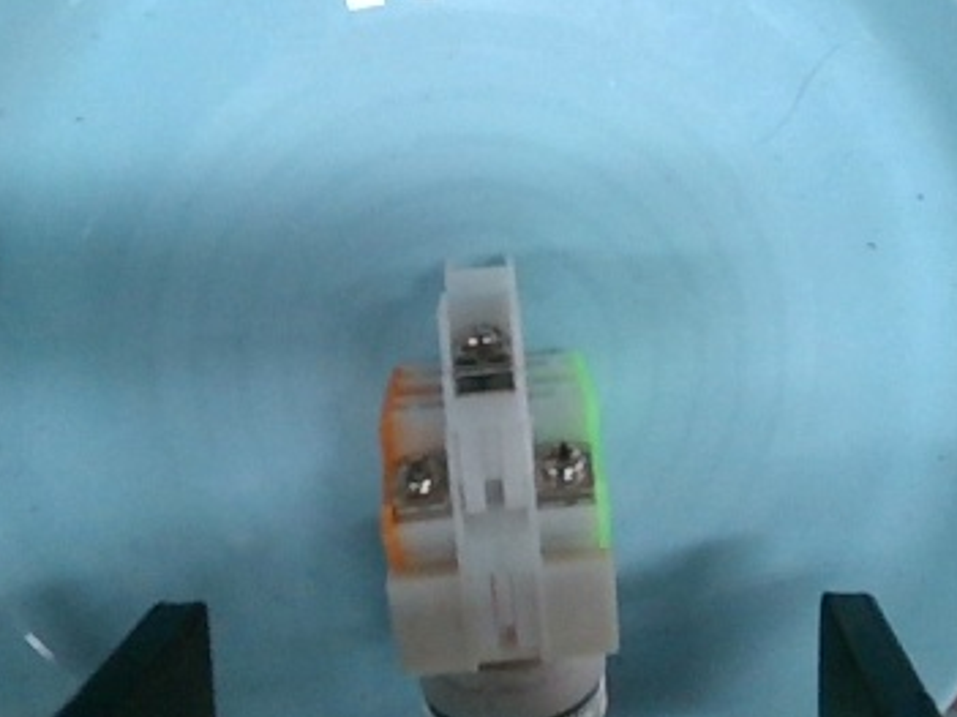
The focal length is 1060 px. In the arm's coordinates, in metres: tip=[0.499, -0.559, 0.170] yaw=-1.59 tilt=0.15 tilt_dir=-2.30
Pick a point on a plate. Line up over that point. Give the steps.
Plate: at (115, 189)
Where the gripper would land: (520, 624)
Offset right in the image ≈ -0.059 m
Offset up in the image ≈ 0.068 m
Image right, in the arm's axes = (cos(yaw), sin(yaw)) = (cos(-1.59), sin(-1.59)) = (-0.019, -1.000)
Image up, in the arm's axes = (-sin(yaw), cos(yaw)) = (1.000, -0.019)
Move = offset right × image right + offset up × image up = -0.059 × (-0.019, -1.000) + 0.068 × (1.000, -0.019) = (0.069, 0.058) m
New position = tip + move = (0.499, -0.559) + (0.069, 0.058) = (0.568, -0.501) m
Length of the move = √(0.069² + 0.058²) = 0.090 m
Lined up before moving (within 0.02 m)? 0.090 ≥ 0.02, so no
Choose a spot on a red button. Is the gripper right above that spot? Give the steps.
Red button: at (494, 543)
Where the gripper would land: (520, 624)
Offset right in the image ≈ -0.003 m
Offset up in the image ≈ 0.025 m
Image right, in the arm's axes = (cos(yaw), sin(yaw)) = (cos(-1.59), sin(-1.59)) = (-0.019, -1.000)
Image up, in the arm's axes = (-sin(yaw), cos(yaw)) = (1.000, -0.019)
Move = offset right × image right + offset up × image up = -0.003 × (-0.019, -1.000) + 0.025 × (1.000, -0.019) = (0.025, 0.003) m
New position = tip + move = (0.499, -0.559) + (0.025, 0.003) = (0.524, -0.556) m
Length of the move = √(0.025² + 0.003²) = 0.025 m
Lined up (within 0.02 m)? 0.025 ≥ 0.02, so no
